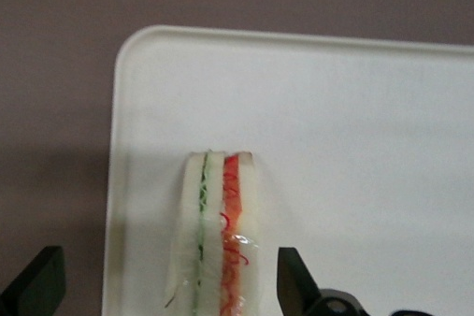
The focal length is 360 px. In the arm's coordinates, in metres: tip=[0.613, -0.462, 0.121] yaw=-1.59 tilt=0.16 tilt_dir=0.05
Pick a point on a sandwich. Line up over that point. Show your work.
Sandwich: pixel (217, 262)
Going straight down, the gripper lands at: (181, 221)
Gap right in the image: about 0.020 m
Gap up in the image: about -0.020 m
Image right, in the arm's axes = (cos(yaw), sin(yaw)) = (cos(-1.59), sin(-1.59)) = (-0.019, -1.000)
Image up, in the arm's axes = (-sin(yaw), cos(yaw)) = (1.000, -0.019)
Move = gap right * image right + gap up * image up = 0.020 * (-0.019, -1.000) + (-0.020) * (1.000, -0.019) = (-0.020, -0.020) m
Target = tip + move = (0.613, -0.462) + (-0.020, -0.020) = (0.593, -0.482) m
Length of the move = sqrt((-0.020)^2 + (-0.020)^2) = 0.028 m
Already lined up (within 0.02 m)? 0.028 >= 0.02, so no
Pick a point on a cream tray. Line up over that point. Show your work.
Cream tray: pixel (366, 141)
Going straight down, the gripper lands at: (181, 221)
Gap right in the image: about 0.139 m
Gap up in the image: about 0.046 m
Image right, in the arm's axes = (cos(yaw), sin(yaw)) = (cos(-1.59), sin(-1.59)) = (-0.019, -1.000)
Image up, in the arm's axes = (-sin(yaw), cos(yaw)) = (1.000, -0.019)
Move = gap right * image right + gap up * image up = 0.139 * (-0.019, -1.000) + 0.046 * (1.000, -0.019) = (0.043, -0.140) m
Target = tip + move = (0.613, -0.462) + (0.043, -0.140) = (0.656, -0.602) m
Length of the move = sqrt(0.043^2 + (-0.140)^2) = 0.146 m
Already lined up (within 0.02 m)? 0.146 >= 0.02, so no
